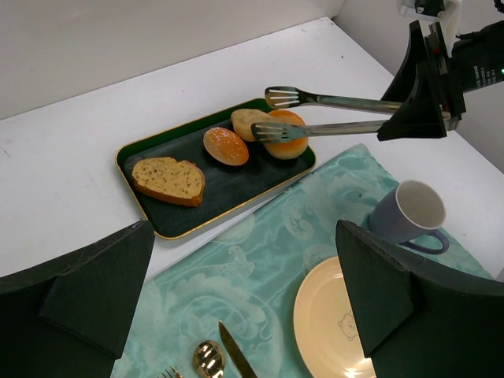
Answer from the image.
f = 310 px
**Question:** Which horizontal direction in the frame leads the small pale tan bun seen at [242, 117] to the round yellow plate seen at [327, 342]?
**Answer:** right

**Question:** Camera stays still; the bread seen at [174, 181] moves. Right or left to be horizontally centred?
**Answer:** right

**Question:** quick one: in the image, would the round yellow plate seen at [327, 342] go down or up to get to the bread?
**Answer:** up

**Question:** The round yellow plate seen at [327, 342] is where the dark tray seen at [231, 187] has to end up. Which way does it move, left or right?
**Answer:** right

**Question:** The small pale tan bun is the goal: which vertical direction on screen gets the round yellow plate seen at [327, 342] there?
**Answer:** up

